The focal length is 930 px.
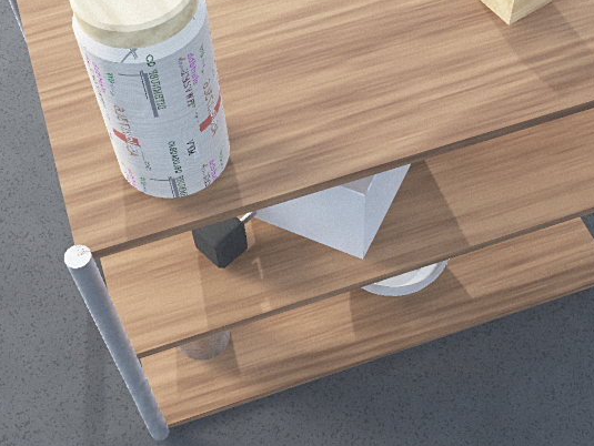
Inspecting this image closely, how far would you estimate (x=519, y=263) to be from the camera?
2.627 feet

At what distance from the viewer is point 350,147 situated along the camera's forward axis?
54.2cm

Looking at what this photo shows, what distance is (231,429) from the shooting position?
0.740 meters

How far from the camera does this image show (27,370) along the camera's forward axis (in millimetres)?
775

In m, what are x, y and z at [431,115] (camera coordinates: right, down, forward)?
(0.080, -0.064, 0.552)

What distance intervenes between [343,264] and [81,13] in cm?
29.6

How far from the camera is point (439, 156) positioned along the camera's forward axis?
70.0cm

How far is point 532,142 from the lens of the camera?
0.704m

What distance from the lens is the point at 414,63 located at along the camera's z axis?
575 millimetres

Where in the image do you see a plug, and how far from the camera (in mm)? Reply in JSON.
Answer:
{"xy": [223, 240], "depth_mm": 630}

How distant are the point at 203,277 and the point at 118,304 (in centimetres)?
6.2

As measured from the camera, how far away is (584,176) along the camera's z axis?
26.97 inches

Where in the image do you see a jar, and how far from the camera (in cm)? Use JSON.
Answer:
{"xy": [152, 66], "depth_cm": 43.0}

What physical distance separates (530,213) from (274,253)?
0.187 metres

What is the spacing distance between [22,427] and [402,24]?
1.440 ft

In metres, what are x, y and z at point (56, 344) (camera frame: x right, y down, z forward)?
(-0.204, 0.103, 0.787)
